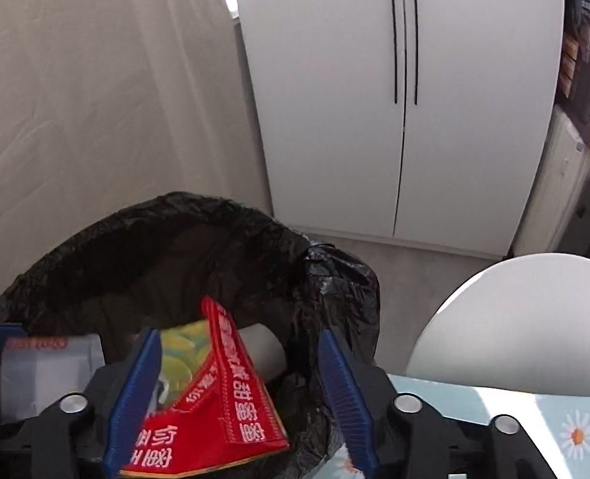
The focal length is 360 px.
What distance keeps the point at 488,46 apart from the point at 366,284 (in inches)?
39.53

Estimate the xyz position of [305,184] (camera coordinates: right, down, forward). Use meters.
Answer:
(0.042, -0.206, 1.350)

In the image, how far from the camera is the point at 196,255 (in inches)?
11.32

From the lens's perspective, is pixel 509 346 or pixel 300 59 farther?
pixel 300 59

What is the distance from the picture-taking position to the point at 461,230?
1.283 metres

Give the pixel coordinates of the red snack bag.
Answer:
[213, 412]

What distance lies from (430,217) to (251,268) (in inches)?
45.91

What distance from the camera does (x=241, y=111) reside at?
43.29 inches

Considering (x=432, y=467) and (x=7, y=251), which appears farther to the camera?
(x=7, y=251)

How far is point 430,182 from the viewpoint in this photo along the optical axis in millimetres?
1185

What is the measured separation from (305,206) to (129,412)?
1366 millimetres

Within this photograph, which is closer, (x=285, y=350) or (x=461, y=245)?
(x=285, y=350)

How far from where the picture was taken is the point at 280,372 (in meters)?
0.313

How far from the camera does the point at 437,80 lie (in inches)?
36.73

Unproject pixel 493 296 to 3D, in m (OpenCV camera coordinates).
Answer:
(0.220, 0.060, 0.348)

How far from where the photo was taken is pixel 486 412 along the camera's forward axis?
0.952 ft

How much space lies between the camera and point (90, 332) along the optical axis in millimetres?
280

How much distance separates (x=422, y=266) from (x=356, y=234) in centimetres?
30.5
